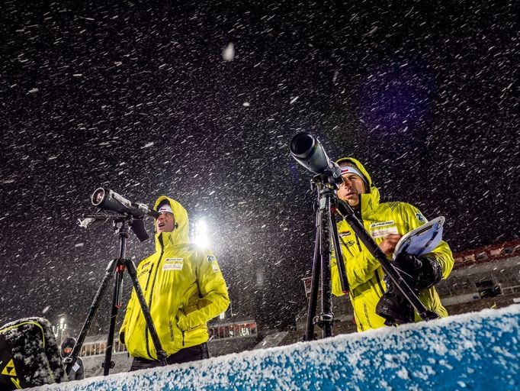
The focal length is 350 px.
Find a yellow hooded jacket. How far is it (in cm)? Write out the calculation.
Location: (369, 265)
Opposite edges: (358, 161), (380, 326)
Span in pixels = sqrt((380 - 358)^2 + (326 - 161)^2) = 166 px
Real span ≈ 91.2 cm
Depth = focal length * real span / span in pixels = 350 * 91.2 / 166 = 192.3 cm
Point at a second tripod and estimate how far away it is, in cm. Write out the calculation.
Location: (117, 293)
Opposite edges: (107, 374), (125, 214)
Span in pixels = sqrt((125 - 107)^2 + (374 - 214)^2) = 161 px
Real span ≈ 99.2 cm
Depth = focal length * real span / span in pixels = 350 * 99.2 / 161 = 215.7 cm
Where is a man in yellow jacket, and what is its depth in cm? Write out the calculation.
Location: (174, 293)
Opposite edges: (167, 360), (181, 205)
Span in pixels = sqrt((181 - 167)^2 + (360 - 205)^2) = 156 px
Real span ≈ 110.5 cm
Depth = focal length * real span / span in pixels = 350 * 110.5 / 156 = 247.9 cm
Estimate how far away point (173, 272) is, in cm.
249.5
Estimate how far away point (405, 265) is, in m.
1.462
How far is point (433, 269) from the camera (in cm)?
149.9
